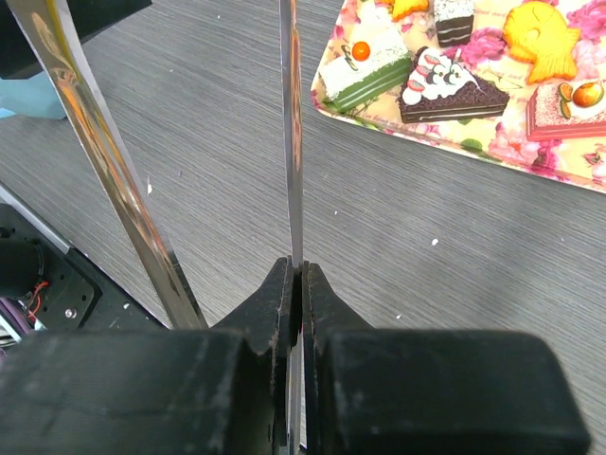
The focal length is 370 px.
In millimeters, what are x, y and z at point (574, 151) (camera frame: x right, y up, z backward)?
(182, 51, -247)

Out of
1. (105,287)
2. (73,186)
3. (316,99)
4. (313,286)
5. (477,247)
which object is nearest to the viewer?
(313,286)

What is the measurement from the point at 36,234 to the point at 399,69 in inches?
16.43

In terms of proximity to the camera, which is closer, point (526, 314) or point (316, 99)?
point (526, 314)

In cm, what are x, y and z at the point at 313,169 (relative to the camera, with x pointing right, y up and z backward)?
(0.8, 4.9, -31.5)

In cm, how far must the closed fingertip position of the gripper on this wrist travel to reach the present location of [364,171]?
17.1

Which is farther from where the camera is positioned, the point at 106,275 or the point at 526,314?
the point at 106,275

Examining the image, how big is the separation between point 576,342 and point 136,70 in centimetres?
46.4

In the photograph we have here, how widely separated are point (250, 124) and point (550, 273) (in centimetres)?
26.7

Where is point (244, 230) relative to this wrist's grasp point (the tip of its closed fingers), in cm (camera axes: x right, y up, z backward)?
(-5.0, 1.5, -18.1)

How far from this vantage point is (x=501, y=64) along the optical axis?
26.8 cm

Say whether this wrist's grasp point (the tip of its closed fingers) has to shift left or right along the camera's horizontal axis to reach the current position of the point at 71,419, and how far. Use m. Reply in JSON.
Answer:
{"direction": "left", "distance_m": 0.016}

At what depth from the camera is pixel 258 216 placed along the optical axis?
0.33 m

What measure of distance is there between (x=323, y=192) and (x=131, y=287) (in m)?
0.21

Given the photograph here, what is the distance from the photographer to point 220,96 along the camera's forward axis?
35.8cm

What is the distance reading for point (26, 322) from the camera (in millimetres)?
418

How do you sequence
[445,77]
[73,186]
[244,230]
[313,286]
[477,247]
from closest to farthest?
1. [313,286]
2. [445,77]
3. [477,247]
4. [244,230]
5. [73,186]

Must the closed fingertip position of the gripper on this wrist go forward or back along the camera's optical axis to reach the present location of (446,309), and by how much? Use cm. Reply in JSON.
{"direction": "forward", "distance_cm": 11.7}

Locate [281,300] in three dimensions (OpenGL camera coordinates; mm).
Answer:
(-6, -20, -103)

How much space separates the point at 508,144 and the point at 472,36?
0.09 meters

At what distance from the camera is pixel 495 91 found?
0.790ft

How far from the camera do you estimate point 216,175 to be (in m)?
0.35

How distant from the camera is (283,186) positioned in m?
0.32

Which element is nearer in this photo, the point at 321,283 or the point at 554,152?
the point at 321,283

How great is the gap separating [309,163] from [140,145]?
19.1 cm

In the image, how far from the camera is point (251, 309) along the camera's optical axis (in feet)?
0.31

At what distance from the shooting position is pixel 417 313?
273 millimetres
